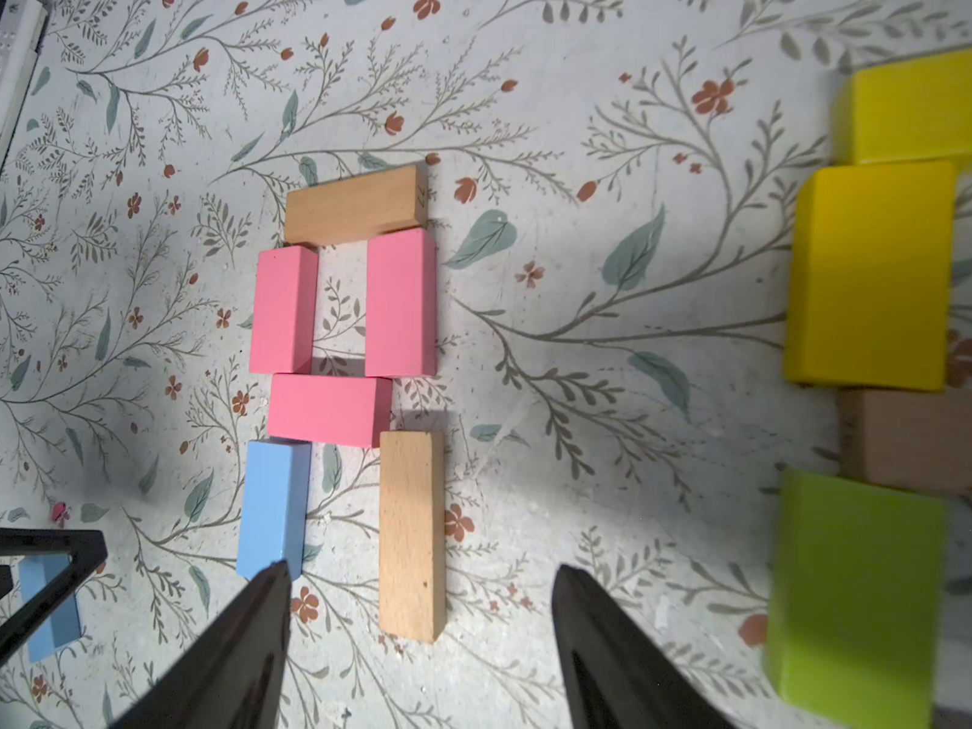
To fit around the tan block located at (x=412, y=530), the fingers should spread three centimetres.
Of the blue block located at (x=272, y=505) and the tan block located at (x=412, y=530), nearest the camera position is the tan block.
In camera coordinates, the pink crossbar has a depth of nineteen centimetres.
